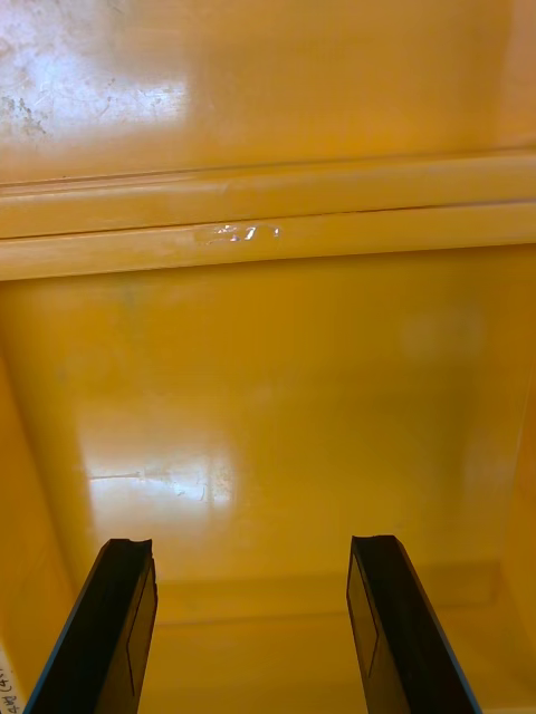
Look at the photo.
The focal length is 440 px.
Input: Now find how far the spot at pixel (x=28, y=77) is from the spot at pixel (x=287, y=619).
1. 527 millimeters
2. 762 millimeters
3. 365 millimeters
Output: 3
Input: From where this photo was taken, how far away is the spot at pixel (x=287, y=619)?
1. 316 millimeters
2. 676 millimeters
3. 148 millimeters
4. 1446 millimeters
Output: 1
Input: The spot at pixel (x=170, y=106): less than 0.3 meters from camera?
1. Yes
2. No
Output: 1
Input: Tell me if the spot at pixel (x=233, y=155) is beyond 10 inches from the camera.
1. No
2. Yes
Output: 1
